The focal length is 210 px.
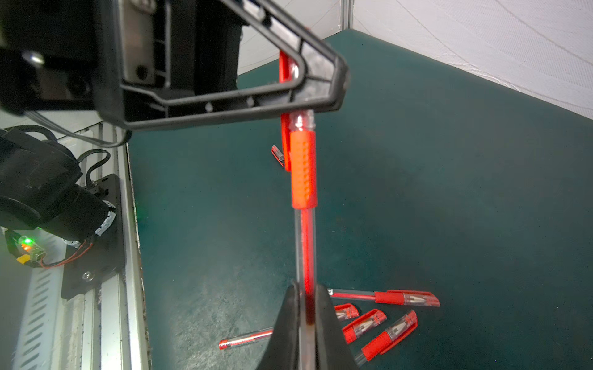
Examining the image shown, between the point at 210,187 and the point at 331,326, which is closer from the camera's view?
the point at 331,326

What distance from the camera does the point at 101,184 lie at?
0.37 meters

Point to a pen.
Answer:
(304, 244)

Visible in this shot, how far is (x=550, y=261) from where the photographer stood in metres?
0.24

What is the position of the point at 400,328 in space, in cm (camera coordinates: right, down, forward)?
(10.0, 14.2, 21.4)

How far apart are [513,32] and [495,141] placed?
21.4 cm

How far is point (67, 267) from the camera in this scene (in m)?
0.28

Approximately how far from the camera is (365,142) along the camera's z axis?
38.2 centimetres

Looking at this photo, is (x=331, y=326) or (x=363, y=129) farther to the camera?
(x=363, y=129)

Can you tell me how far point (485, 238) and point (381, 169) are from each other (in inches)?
6.11

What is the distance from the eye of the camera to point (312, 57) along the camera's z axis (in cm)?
7.2

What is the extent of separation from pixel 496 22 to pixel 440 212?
39.7cm

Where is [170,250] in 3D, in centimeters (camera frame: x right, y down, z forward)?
(-18.8, 9.2, 29.4)

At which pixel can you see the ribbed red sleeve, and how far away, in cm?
(303, 170), 8.0 cm

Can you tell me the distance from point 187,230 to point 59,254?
0.588 feet

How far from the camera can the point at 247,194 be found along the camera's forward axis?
1.111 ft

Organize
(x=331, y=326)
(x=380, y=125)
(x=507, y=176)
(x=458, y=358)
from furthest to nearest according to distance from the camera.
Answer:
(x=380, y=125)
(x=507, y=176)
(x=458, y=358)
(x=331, y=326)

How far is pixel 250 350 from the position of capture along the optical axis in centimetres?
21.7

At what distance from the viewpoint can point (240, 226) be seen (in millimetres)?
305
